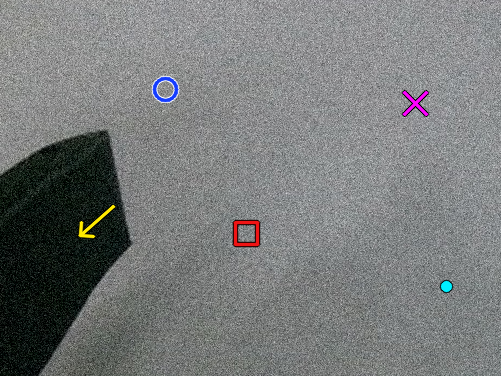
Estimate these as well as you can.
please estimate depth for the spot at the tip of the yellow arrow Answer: 8.6 centimeters
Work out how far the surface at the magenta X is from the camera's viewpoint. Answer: 15.8 centimeters
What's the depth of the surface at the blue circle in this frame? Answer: 15.5 centimeters
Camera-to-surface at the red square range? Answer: 13.1 centimeters
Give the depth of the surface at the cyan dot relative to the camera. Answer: 12.5 centimeters
